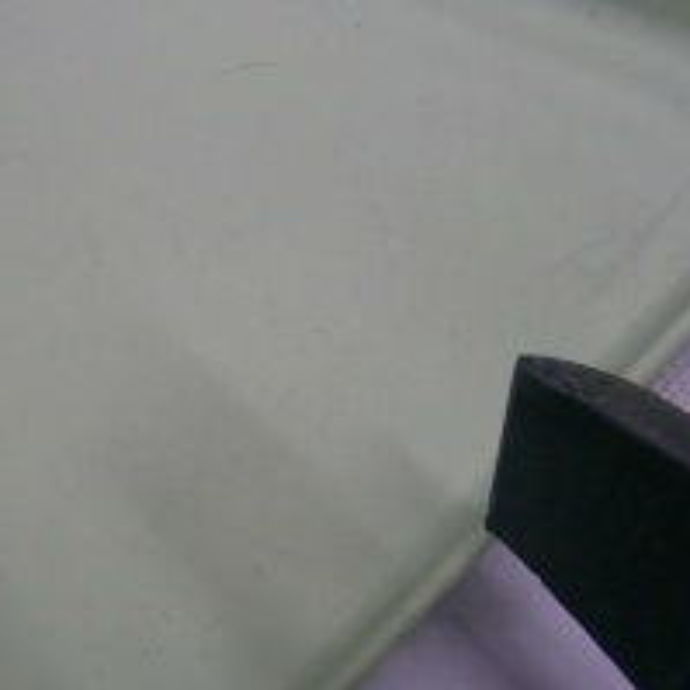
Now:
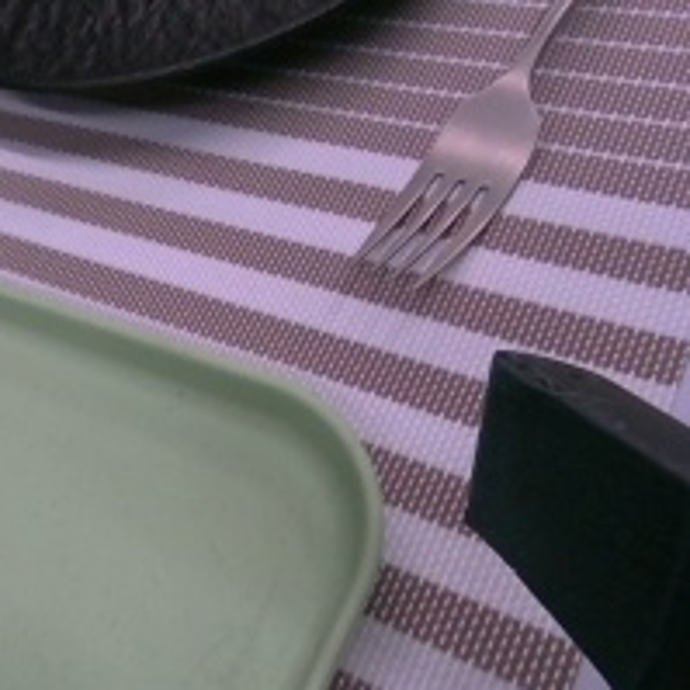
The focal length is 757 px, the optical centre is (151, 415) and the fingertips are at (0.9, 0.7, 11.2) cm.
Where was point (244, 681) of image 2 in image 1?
[624, 279]
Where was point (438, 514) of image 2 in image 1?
out of view
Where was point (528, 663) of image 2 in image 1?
out of view
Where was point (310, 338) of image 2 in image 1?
out of view
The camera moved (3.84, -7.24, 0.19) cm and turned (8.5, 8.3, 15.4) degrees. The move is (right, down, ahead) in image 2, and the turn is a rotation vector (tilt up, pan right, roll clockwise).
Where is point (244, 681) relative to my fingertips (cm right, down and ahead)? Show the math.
Same point in image 1: (624, 279)
Lens distortion: small
With the camera's turn undone = (624, 279) rotated by (-8.5, -8.3, -15.4) degrees = (442, 302)
Disparity in y = 302 − 681 = -379 px
Pixels from centre = 302 − 415 = -113 px
Depth = (focal length × move down − pixels from centre × move ahead) / disparity = (757 × (-7.24) − (-113) × 0.19) / (-379) = (-5480.68 − (-21.47)) / (-379) = -5459.21 / (-379) = 14.4 cm
Right of the camera = (x − centre x) × depth / focal length = (244 − 151) × 14.4 / 757 = 1.8 cm
Down from the camera = (y − centre y) × depth / focal length = (681 − 415) × 14.4 / 757 = 5.1 cm
Offset = (right, down, depth) − fingertips = (1.8, 5.1, 14.4) − (0.9, 0.7, 11.2) = (0.9, 4.4, 3.2) cm
Between the fingers? no
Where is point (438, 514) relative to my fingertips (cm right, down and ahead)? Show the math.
Same point in image 1: out of view, so can't triangulate
Depth by eye ≈ 15.0 cm
Right of the camera = (x − centre x) × depth / focal length = (438 − 151) × 15.0 / 757 = 5.7 cm
Down from the camera = (y − centre y) × depth / focal length = (514 − 415) × 15.0 / 757 = 2.0 cm
Offset = (right, down, depth) − fingertips = (5.7, 2.0, 15.0) − (0.9, 0.7, 11.2) = (4.8, 1.3, 3.8) cm
Between the fingers? no
